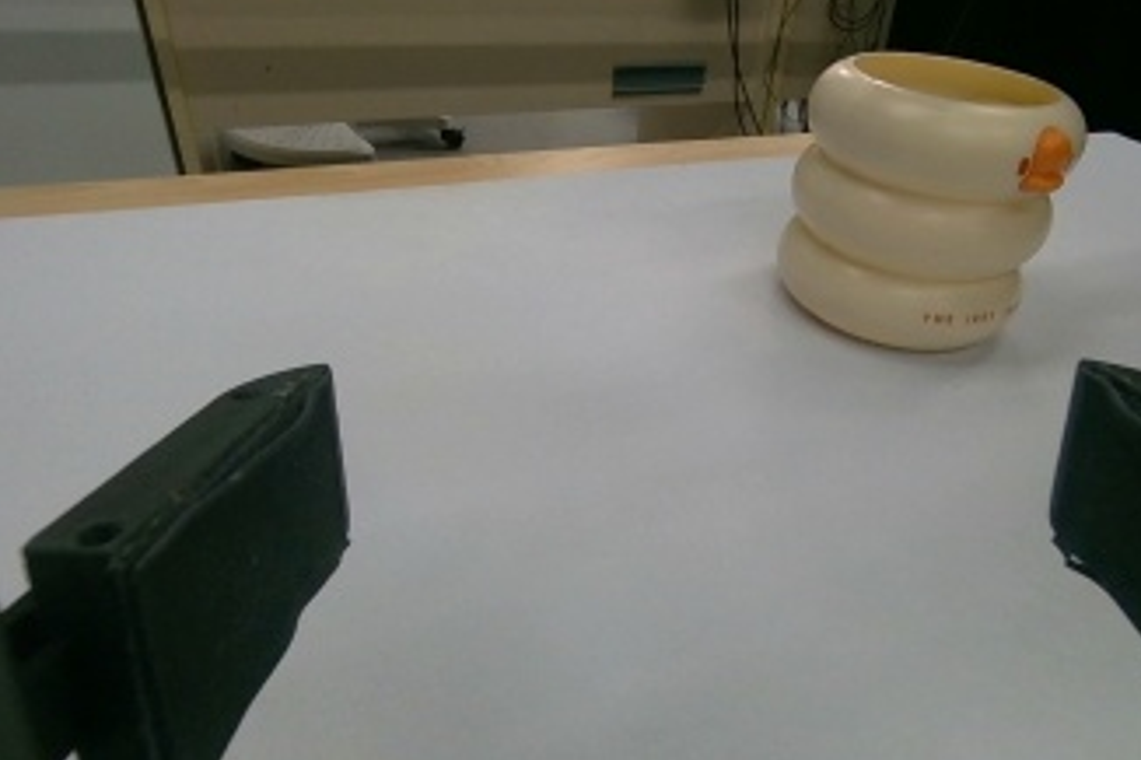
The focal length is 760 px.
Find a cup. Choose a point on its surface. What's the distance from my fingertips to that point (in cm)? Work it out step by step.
Where the fingertips would meet: at (685, 390), depth: about 11.2 cm
Cup: at (932, 197), depth: about 27.7 cm
Forward = object depth - fingertip depth = 27.7 - 11.2 = 16.5 cm
Right of the fingertips: about 10.7 cm
Down from the fingertips: about -6.1 cm
Distance = sqrt(forward^2 + right^2 + down^2) = sqrt(16.5^2 + 10.7^2 + (-6.1)^2) = 20.6 cm
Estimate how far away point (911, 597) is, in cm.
20.7
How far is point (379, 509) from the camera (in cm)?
21.8
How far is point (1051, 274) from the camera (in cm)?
38.8
